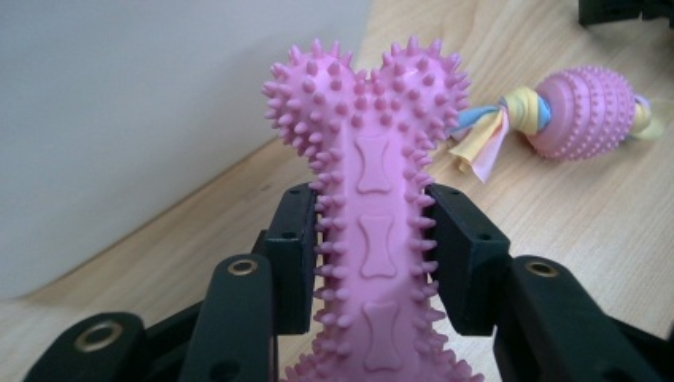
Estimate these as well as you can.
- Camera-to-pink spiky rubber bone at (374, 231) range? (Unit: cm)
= 8.0
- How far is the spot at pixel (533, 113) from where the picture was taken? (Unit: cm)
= 20.0
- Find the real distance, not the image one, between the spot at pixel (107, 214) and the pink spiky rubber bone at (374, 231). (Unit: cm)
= 13.2
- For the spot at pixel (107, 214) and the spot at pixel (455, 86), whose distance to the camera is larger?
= spot at pixel (107, 214)
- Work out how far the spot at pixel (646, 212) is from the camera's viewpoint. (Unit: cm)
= 22.9
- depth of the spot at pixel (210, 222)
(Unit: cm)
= 19.8
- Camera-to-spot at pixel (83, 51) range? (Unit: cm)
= 8.9
